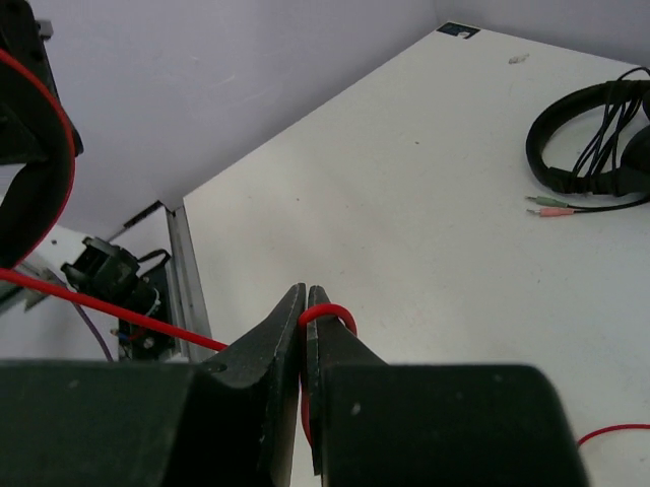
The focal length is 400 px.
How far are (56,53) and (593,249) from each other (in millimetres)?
848

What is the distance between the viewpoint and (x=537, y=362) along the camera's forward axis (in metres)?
0.36

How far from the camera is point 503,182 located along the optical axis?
510mm

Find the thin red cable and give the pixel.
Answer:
(327,311)

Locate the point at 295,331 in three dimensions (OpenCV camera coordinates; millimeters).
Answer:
(-8, 20, 100)

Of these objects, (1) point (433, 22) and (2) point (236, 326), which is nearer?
(2) point (236, 326)

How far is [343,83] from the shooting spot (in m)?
0.89

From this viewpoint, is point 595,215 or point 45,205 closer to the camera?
point 45,205

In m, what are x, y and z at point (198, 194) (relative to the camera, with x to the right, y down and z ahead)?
(-0.272, -0.119, 0.853)

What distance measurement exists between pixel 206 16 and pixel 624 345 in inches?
31.26

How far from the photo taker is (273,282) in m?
0.58

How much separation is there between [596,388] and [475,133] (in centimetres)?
39.2

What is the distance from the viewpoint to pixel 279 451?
67mm

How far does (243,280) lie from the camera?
1.998 ft

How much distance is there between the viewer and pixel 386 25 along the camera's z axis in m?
0.85

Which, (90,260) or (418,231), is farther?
(90,260)

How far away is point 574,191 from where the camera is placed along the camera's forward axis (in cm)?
43.2

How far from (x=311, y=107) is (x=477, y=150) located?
1.463 ft
